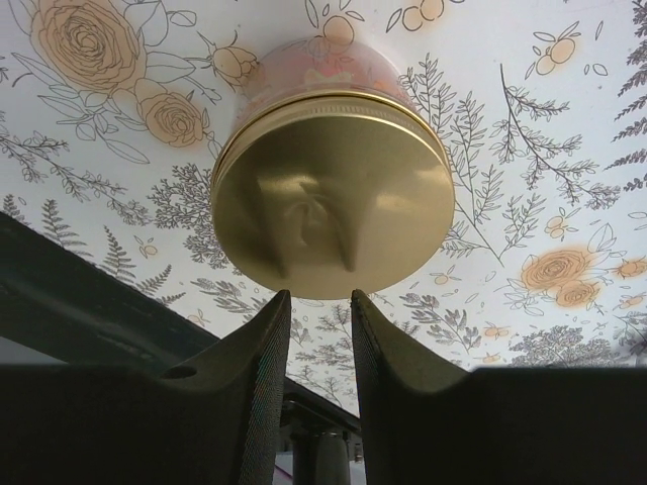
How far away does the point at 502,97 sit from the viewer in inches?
7.01

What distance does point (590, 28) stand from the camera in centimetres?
15.9

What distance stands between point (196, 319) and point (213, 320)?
0.012 m

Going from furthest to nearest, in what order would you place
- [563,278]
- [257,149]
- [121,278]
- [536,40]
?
[563,278] → [121,278] → [536,40] → [257,149]

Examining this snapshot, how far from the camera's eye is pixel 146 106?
173 mm

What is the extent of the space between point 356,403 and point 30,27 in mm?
385

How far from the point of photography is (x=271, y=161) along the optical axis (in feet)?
0.371

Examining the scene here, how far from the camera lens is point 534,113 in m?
0.184

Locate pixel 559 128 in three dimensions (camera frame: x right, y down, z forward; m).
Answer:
(0.114, -0.057, 0.190)

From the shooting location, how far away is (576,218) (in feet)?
0.768

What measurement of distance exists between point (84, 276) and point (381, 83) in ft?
0.732

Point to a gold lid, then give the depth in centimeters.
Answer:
[334, 193], 12.1 centimeters

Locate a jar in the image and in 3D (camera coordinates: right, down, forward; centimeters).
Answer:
(304, 66), at (-0.6, -6.1, 13.4)

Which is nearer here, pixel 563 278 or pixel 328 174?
pixel 328 174

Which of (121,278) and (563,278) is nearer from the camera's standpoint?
(121,278)

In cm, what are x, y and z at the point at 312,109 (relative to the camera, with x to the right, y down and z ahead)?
(-0.3, -3.7, 10.7)

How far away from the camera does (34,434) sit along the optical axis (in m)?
0.031

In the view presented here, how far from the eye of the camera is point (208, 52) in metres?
0.159

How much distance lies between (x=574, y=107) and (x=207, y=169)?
17.8 centimetres
